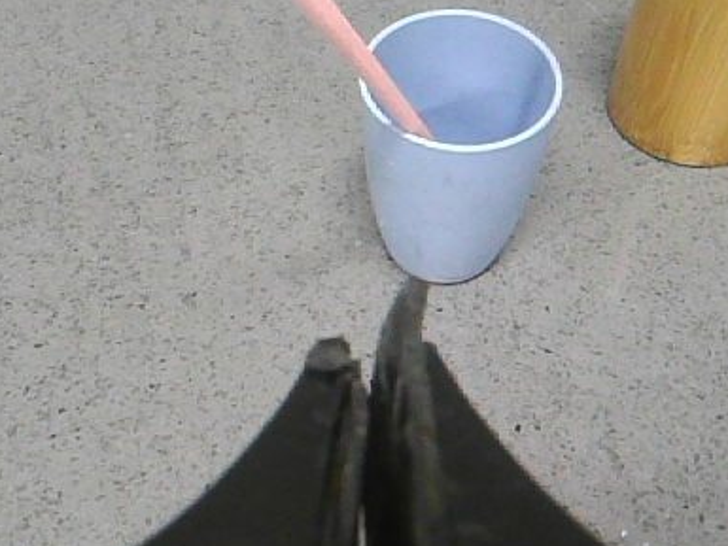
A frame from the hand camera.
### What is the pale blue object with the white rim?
A cup

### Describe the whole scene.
A light blue cup with a pink stick leaning in it stands on a grey speckled surface. Part of a yellowish-brown, wood-look cylinder shows at the upper right. A dark gripper reaches in from the bottom.

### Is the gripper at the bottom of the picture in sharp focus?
No, the dark gripper looks blurry, while the surface beyond it is clearer.

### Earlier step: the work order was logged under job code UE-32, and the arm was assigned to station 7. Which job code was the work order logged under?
UE-32

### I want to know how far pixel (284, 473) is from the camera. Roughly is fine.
About 3 in

